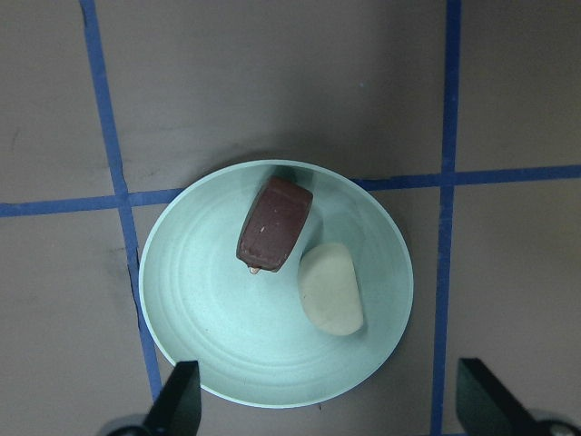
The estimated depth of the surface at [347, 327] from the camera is 0.292 m.
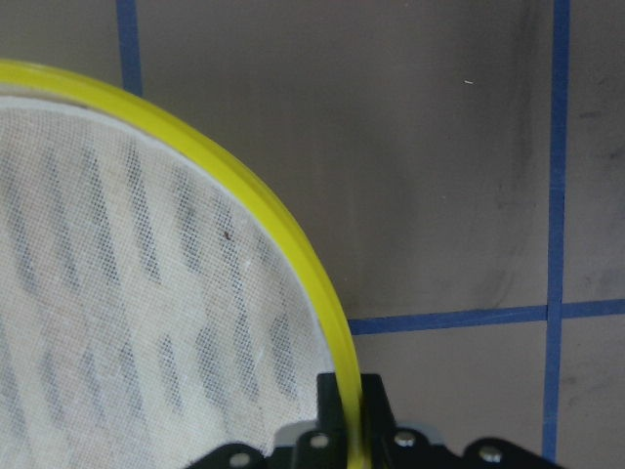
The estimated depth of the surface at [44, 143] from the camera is 0.149 m.
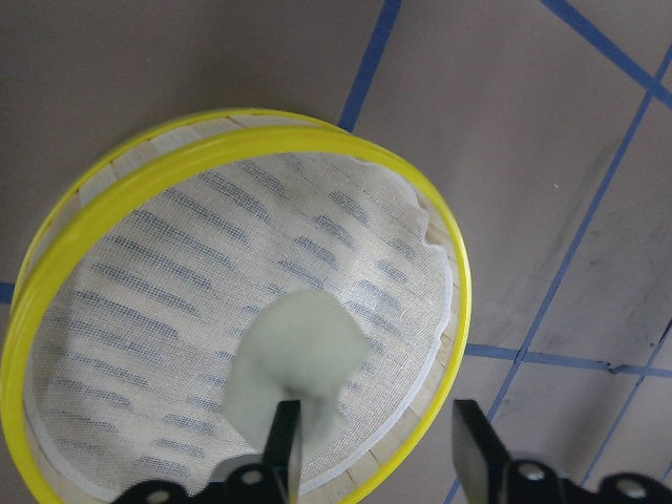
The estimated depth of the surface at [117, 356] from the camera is 0.218 m.
